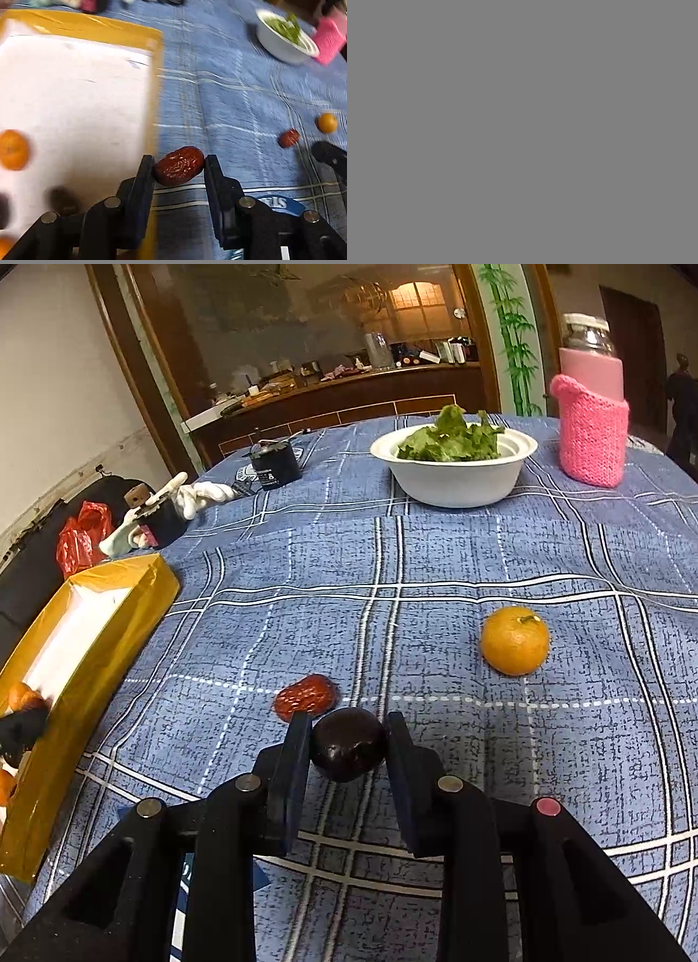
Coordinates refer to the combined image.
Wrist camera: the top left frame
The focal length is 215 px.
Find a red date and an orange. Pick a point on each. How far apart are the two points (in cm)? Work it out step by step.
Red date: at (180, 165), depth ≈ 11.7 cm
Orange: at (327, 122), depth ≈ 26.8 cm
Gap in the image plane ≈ 22.5 cm
Depth gap = 26.8 - 11.7 = 15.1 cm
Distance = sqrt(gap in the image plane^2 + depth gap^2) = sqrt(22.5^2 + 15.1^2) = 27.1 cm
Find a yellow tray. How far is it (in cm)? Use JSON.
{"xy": [86, 26], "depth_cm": 23.9}
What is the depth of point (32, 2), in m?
0.265
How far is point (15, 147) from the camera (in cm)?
12.5
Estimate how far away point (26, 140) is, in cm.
13.9
